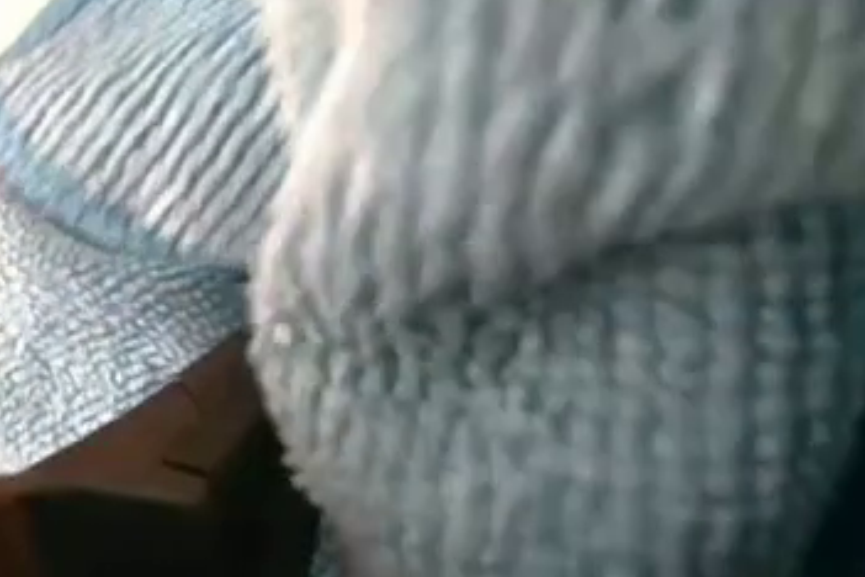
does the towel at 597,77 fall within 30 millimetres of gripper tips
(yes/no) no
